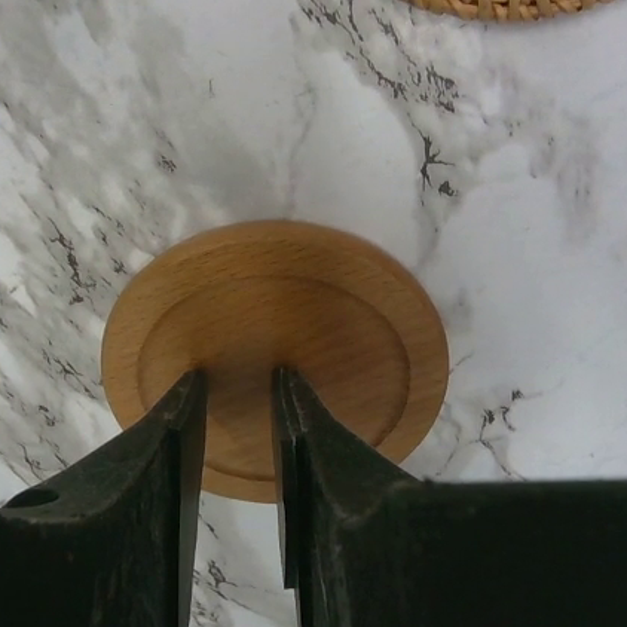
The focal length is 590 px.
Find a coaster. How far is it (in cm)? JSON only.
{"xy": [278, 303], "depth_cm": 14.1}
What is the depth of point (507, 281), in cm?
14.1
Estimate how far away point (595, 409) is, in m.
0.162
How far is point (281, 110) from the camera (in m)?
0.120
